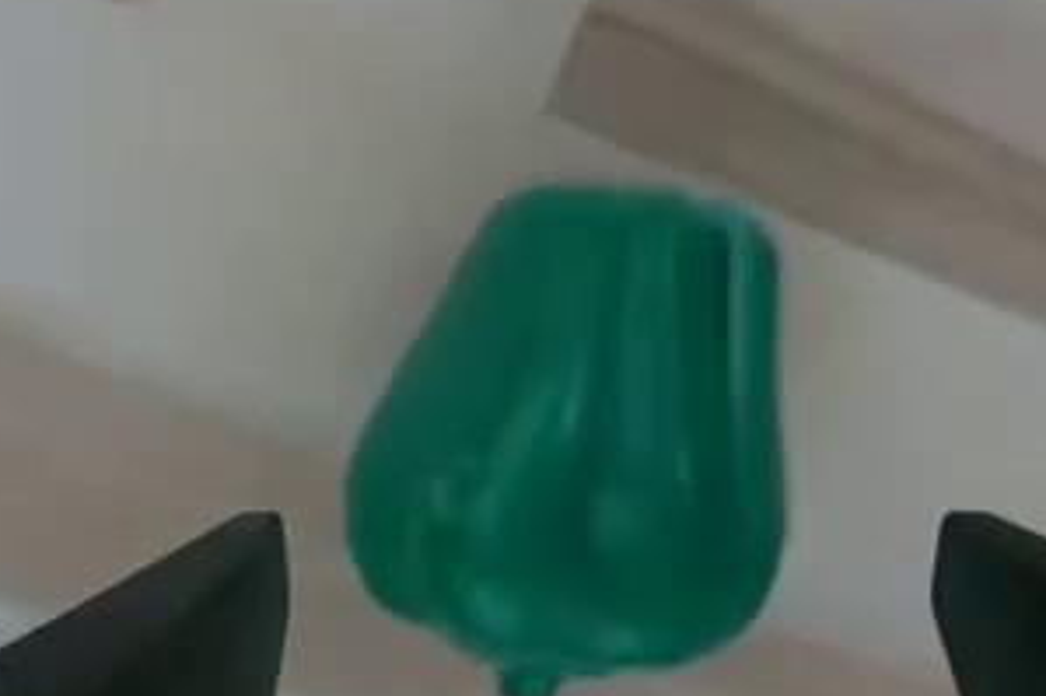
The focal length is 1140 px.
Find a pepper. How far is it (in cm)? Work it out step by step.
Pixel: (575, 438)
Opposite edges: (564, 187), (564, 680)
Size in pixels = 680 - 187 = 493 px
True size: about 5.1 cm
Distance from the camera = focal length * true size / size in pixels = 1140 * 5.1 / 493 = 11.8 cm
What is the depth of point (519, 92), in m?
0.139
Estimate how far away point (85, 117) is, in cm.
13.7
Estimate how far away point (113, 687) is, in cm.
7.0
